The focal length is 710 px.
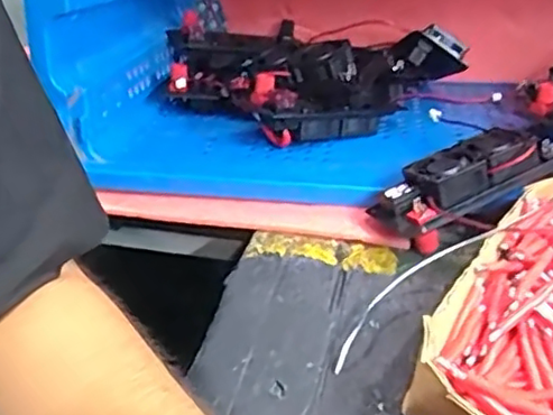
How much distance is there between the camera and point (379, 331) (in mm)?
378

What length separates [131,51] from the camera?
0.623 m

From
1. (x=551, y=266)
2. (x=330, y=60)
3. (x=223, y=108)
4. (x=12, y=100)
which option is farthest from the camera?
(x=223, y=108)

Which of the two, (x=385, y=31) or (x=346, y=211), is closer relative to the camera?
(x=346, y=211)

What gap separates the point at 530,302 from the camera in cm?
34.5

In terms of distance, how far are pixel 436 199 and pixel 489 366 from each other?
14.4cm

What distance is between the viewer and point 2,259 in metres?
0.288

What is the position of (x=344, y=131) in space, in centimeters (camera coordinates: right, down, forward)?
(5.4, -6.0, 56.5)

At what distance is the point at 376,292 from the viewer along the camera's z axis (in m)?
0.407

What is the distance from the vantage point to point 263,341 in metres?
0.373

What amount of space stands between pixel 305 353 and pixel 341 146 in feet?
0.766

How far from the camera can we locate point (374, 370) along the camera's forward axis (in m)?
0.350

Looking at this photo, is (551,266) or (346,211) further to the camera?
(346,211)

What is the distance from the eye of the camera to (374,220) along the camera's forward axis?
0.469 meters

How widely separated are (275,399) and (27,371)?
11.8 cm

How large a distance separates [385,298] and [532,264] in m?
0.080

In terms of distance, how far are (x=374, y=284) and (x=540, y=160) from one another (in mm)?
148

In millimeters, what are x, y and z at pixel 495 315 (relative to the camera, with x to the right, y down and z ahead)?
(105, 52, 342)

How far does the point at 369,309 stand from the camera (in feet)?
1.283

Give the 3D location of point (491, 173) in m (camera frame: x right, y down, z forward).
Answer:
(0.137, -0.022, 0.453)

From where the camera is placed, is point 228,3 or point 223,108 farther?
point 228,3

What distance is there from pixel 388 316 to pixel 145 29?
0.401m

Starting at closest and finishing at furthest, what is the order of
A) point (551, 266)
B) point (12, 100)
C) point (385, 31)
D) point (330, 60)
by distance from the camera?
1. point (12, 100)
2. point (551, 266)
3. point (330, 60)
4. point (385, 31)
